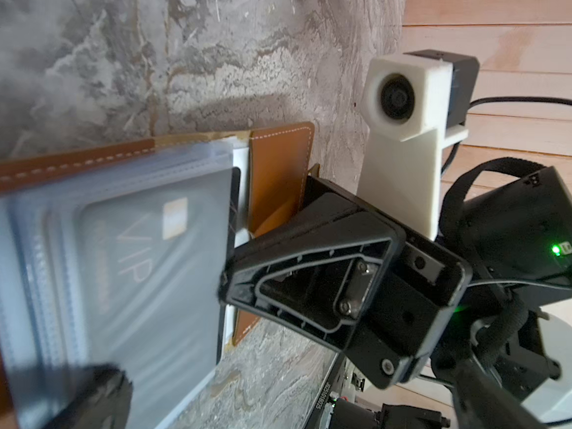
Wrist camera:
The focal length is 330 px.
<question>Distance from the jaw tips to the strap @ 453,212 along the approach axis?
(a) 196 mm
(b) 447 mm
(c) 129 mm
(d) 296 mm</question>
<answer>(c) 129 mm</answer>
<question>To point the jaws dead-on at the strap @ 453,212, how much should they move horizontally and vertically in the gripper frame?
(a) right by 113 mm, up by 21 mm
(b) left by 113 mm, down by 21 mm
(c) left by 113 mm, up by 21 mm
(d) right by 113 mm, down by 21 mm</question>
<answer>(d) right by 113 mm, down by 21 mm</answer>
